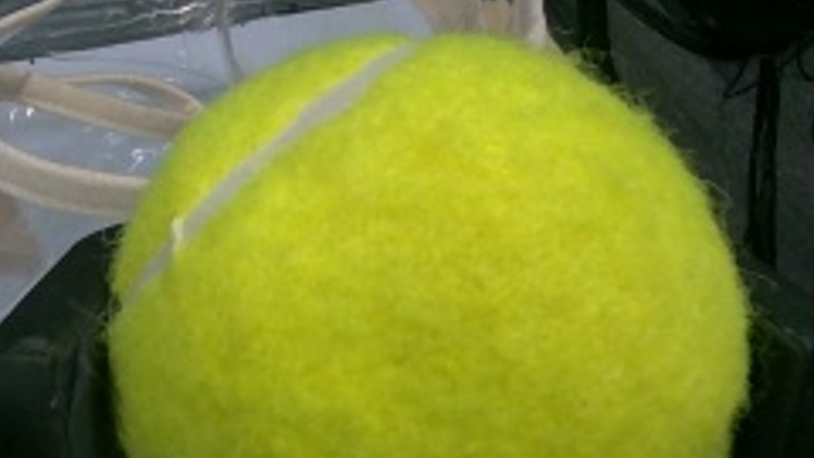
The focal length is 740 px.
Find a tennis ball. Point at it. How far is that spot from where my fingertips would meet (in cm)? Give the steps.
Where the fingertips would meet: pixel (396, 269), depth: about 11.2 cm
Tennis ball: pixel (425, 337), depth: about 6.0 cm
Ahead = object depth - fingertip depth = 6.0 - 11.2 = -5.2 cm
Right of the fingertips: about -0.2 cm
Down from the fingertips: about 0.3 cm
Straight-line distance = sqrt(ahead^2 + right^2 + down^2) = sqrt((-5.2)^2 + (-0.2)^2 + 0.3^2) = 5.2 cm
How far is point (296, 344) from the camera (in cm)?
6.2
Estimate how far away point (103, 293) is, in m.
0.080
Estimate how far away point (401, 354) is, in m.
0.060
